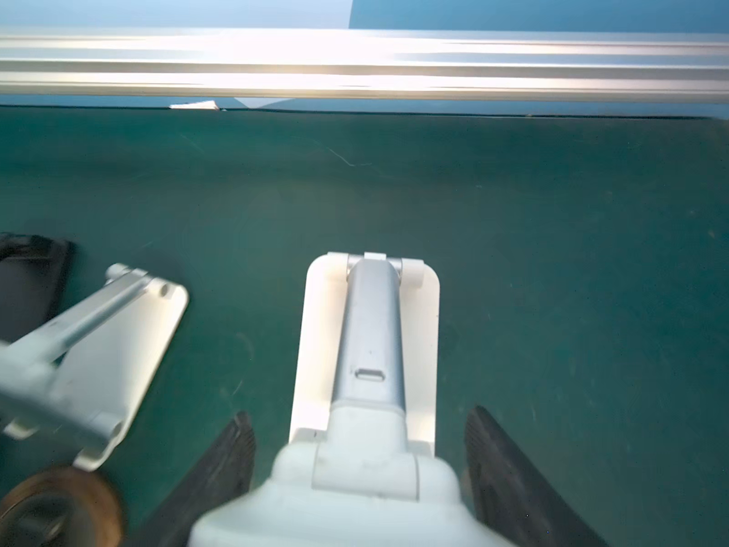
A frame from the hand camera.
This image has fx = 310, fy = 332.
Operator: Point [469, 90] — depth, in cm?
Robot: 21.5 centimeters.
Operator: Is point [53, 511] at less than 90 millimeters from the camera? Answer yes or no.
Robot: No.
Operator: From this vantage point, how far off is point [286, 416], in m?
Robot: 0.223 meters.
